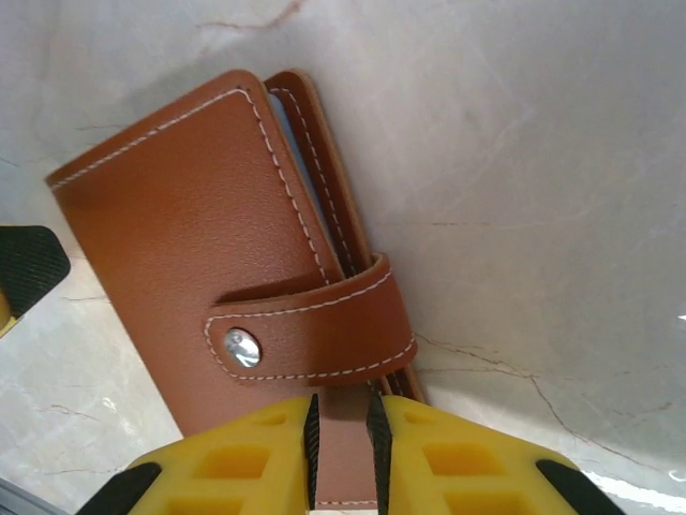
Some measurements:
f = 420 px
**What's the extra depth of the point at 124,237 beyond the point at 402,96 in centimeters? Leave out the unit.**
2.1

**The point at 504,69 closer than 3 cm to the lens? Return a boolean.**
False

**Tell me the distance from the camera to the point at 131,265. (in centimeters) Leave out the unit.**
10.3

**Can you tell how far the point at 21,83 is from the camera in centimeters? Leave out the unit.**
12.1

**How far is the point at 131,265 to the point at 124,237 in centimeters? Leave out the unit.**
0.7

**I'd like to know which is nearer the camera: the point at 185,344 or the point at 206,148.**
point at 206,148

**In the actual world, the point at 185,344 is how far from the point at 21,83 in centimeters? Leave out the unit.**
9.1

